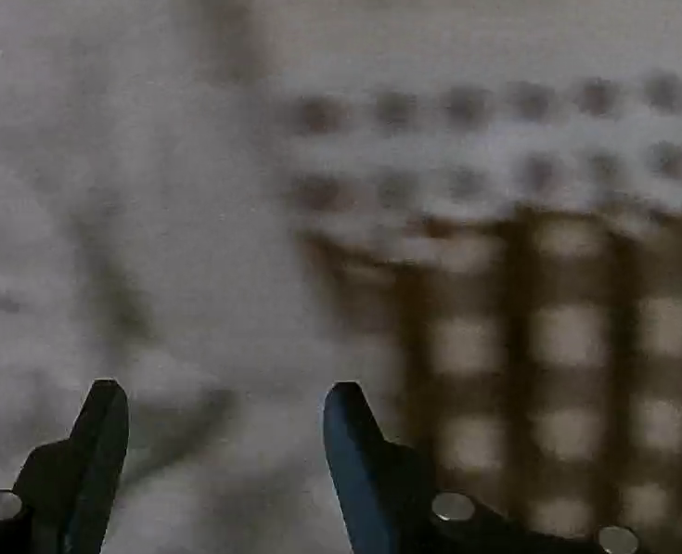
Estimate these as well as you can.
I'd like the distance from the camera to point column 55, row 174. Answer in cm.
~14.2 centimetres
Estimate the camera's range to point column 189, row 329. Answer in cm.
~14.9 centimetres
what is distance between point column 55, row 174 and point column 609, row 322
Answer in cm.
~15.5 centimetres
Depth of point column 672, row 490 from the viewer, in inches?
~5.6 inches
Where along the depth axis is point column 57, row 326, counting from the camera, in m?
~0.151 metres
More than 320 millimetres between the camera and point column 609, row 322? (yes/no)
no
